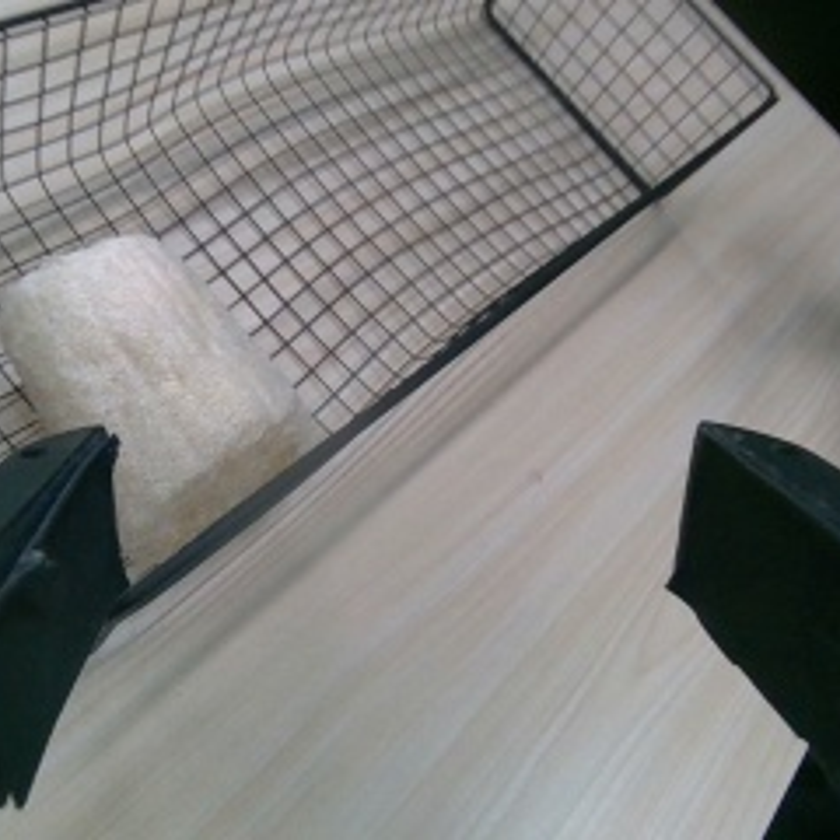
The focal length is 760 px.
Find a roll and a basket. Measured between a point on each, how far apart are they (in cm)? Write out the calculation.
Roll: pixel (152, 393), depth ≈ 19.1 cm
Basket: pixel (565, 120), depth ≈ 40.6 cm
Difference in the image plane ≈ 23.1 cm
Depth difference = 40.6 − 19.1 = 21.5 cm
Distance = √(difference in the image plane² + depth difference²) = √(23.1² + 21.5²) = 31.6 cm
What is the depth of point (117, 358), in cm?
19.5
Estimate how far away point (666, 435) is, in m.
0.341
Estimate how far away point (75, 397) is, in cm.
19.6
